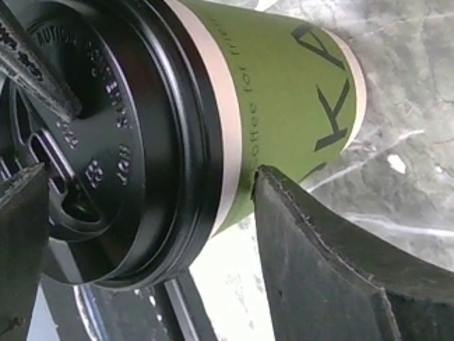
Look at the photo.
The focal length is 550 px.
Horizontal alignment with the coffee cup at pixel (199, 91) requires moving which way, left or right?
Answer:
right
